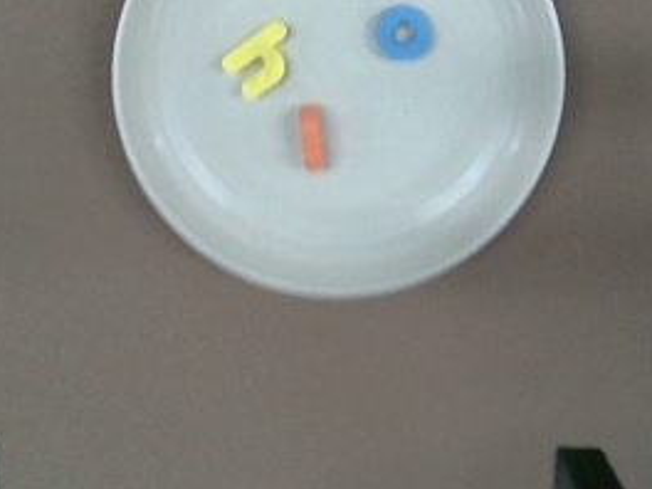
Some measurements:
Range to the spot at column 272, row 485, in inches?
20.5 inches
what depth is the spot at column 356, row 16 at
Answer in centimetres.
42.1 centimetres
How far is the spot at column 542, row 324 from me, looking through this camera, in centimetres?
48.4 centimetres
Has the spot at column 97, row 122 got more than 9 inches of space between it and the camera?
Yes
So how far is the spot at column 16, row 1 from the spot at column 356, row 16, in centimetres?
15.5 centimetres
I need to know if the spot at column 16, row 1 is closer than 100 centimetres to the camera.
Yes
